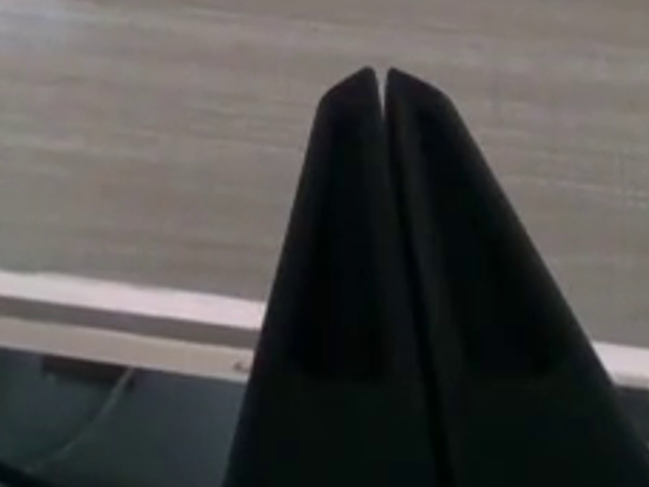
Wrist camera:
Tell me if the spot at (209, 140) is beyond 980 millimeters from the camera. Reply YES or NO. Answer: NO.
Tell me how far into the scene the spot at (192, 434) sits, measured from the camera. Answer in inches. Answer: Its depth is about 41.0 inches.
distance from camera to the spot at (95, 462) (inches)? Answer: Approximately 40.5 inches.
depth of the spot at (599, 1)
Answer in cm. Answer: Roughly 43.5 centimeters.
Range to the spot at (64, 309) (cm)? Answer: It's about 41.2 centimeters away.
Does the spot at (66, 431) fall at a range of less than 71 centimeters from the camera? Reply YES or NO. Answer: NO.
